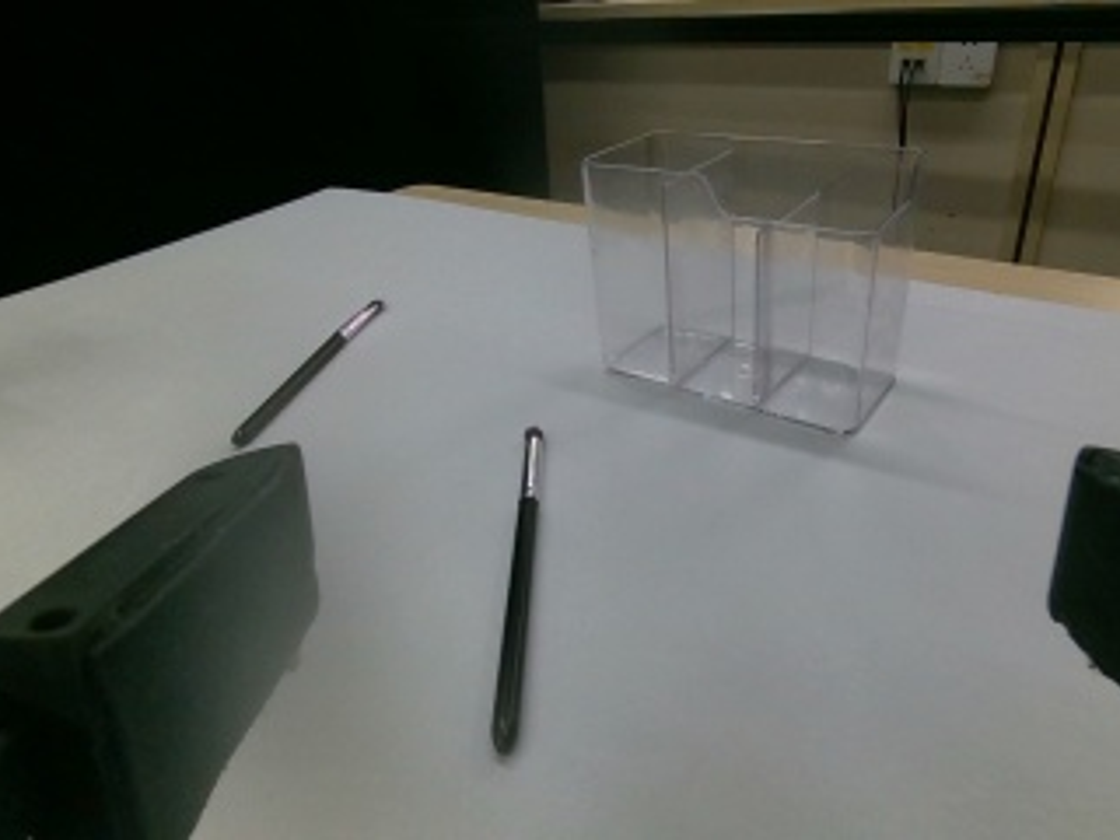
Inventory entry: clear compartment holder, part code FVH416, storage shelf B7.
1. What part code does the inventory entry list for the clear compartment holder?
The part code listed is FVH416.
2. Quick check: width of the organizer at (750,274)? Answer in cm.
around 13.1 centimetres
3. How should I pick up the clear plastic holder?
Grip it gently by its sides so the thin plastic doesn't crack.
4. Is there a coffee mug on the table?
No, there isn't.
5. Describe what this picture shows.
Two dark-handled brushes and an empty clear plastic holder with compartments sit on a white tabletop, with dark gripper jaws at the edges of the view.
